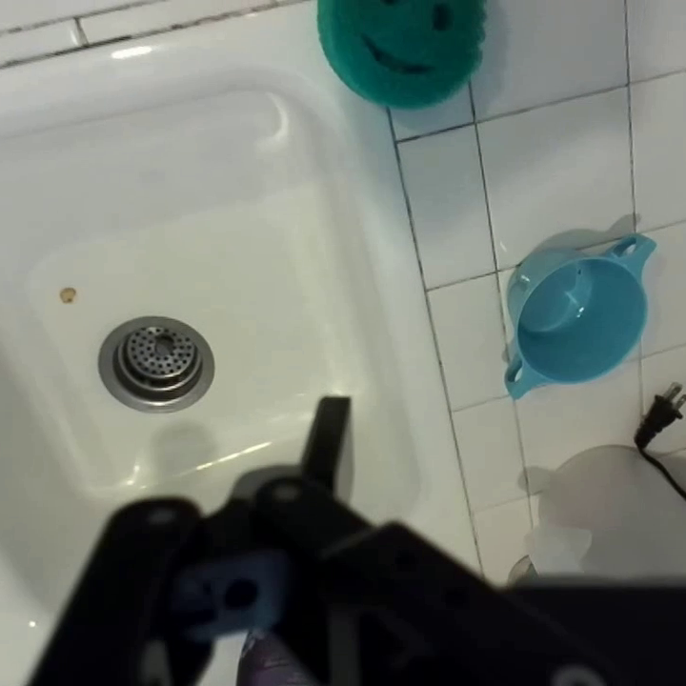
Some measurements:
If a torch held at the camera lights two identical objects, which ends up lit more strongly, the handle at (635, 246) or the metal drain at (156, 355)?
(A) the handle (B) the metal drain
A
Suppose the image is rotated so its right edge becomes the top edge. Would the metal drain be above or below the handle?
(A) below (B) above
A
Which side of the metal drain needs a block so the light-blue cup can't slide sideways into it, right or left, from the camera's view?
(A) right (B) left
A
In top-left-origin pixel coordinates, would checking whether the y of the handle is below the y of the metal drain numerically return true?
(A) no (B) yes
B
